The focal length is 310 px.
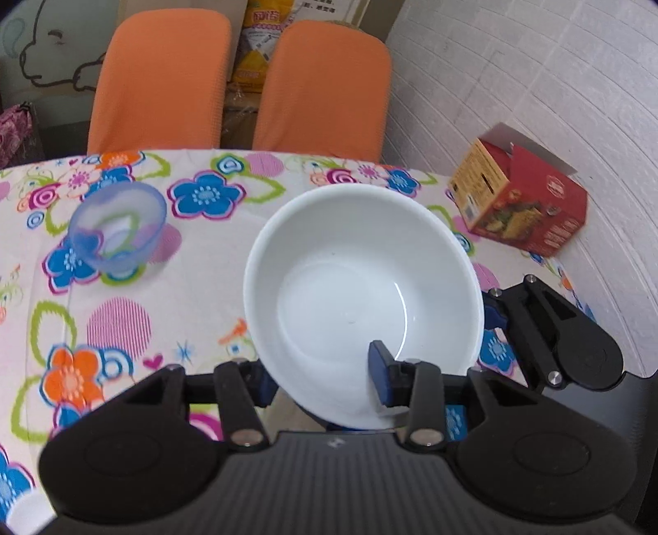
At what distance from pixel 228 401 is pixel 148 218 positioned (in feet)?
0.910

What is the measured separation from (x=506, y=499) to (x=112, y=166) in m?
0.453

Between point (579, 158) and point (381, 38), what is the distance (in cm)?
99.6

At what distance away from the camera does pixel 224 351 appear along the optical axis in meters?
0.229

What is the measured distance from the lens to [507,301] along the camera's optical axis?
0.556ft

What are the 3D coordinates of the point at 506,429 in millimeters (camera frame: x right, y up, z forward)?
(39, -36, 57)

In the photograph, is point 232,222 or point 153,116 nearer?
point 232,222

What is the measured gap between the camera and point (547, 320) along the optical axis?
0.508ft

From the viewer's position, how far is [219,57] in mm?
547

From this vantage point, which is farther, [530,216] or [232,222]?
[530,216]

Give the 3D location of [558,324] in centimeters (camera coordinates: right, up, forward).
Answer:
(13.0, -3.0, 14.7)

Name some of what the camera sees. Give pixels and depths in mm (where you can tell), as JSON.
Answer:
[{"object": "floral tablecloth", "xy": [123, 329], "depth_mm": 205}, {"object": "white bowl", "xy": [362, 300]}]

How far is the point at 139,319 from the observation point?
21.6 centimetres

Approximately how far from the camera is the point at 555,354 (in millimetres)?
135

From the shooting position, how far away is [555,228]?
42.9 centimetres

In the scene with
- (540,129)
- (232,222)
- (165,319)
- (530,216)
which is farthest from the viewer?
(540,129)

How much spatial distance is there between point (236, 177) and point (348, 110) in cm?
56.8

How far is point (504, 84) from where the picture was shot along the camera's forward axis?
561mm
